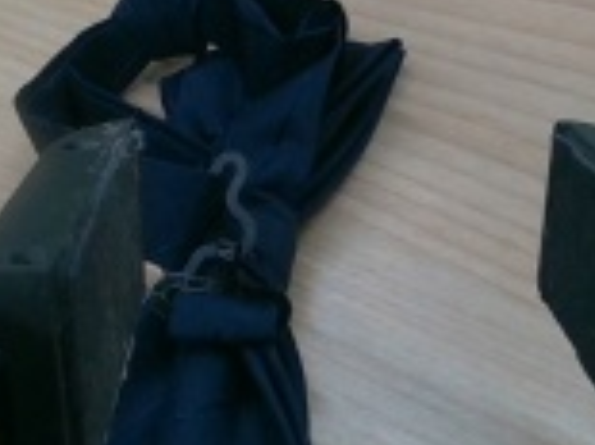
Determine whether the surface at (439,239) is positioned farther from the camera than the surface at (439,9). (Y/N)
N
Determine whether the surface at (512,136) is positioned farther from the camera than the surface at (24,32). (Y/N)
N
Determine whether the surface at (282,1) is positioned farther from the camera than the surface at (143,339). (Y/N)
Y
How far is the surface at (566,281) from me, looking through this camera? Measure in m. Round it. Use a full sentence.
Looking through the camera, the surface at (566,281) is about 0.10 m away.
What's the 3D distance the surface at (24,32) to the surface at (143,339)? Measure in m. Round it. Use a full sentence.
From the surface at (24,32) to the surface at (143,339) it is 0.11 m.
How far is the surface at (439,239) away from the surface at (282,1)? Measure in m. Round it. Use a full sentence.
The segment joining the surface at (439,239) and the surface at (282,1) has a length of 0.05 m.
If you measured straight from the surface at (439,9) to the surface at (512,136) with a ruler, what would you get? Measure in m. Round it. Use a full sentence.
The actual distance between the surface at (439,9) and the surface at (512,136) is close to 0.04 m.
